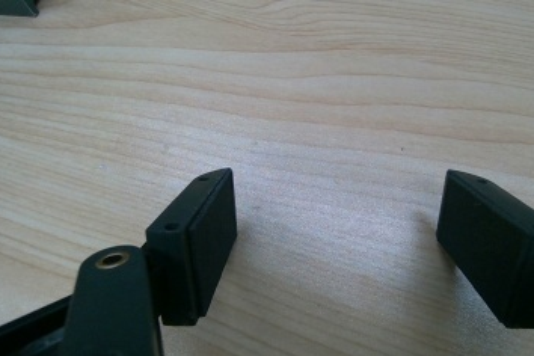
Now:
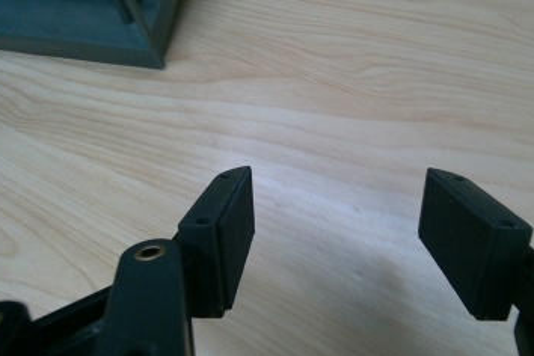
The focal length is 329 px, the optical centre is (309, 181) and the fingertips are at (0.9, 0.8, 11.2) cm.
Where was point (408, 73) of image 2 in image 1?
[314, 5]
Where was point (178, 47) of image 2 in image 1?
out of view
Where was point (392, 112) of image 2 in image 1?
[298, 43]
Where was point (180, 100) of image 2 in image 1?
[55, 47]
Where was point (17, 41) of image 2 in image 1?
out of view
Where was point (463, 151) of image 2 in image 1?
[374, 75]
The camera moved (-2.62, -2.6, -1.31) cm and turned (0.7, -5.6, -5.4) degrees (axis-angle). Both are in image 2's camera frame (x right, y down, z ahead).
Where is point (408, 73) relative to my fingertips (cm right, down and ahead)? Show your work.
Match in image 1: (314, 5)
Lens distortion: small
With the camera's turn undone = (314, 5) rotated by (-0.7, 5.6, 5.4) degrees = (363, 11)
Shift in y = 11 − 73 = -62 px
Pixels from centre = 11 − 181 = -170 px
Depth = (focal length × move down − pixels from centre × move ahead) / shift = (329 × (-2.6) − (-170) × (-1.31)) / (-62) = (-855.4 − 222.7) / (-62) = -1078.1 / (-62) = 17.4 cm
Right of the camera = (x − centre x) × depth / focal length = (408 − 309) × 17.4 / 329 = 5.2 cm
Down from the camera = (y − centre y) × depth / focal length = (73 − 181) × 17.4 / 329 = -5.7 cm
Offset = (right, down, depth) − fingertips = (5.2, -5.7, 17.4) − (0.9, 0.8, 11.2) = (4.3, -6.5, 6.2) cm
Between the fingers? no
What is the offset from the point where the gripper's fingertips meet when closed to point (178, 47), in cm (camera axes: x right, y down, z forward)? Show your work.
Match in image 1: out of view, so can't triangulate
Depth ≈ 19.1 cm
Right of the camera ≈ -7.7 cm
Down from the camera ≈ -7.9 cm
Offset = (right, down, depth) − fingertips = (-7.7, -7.9, 19.1) − (0.9, 0.8, 11.2) = (-8.6, -8.7, 7.9) cm
Between the fingers? no
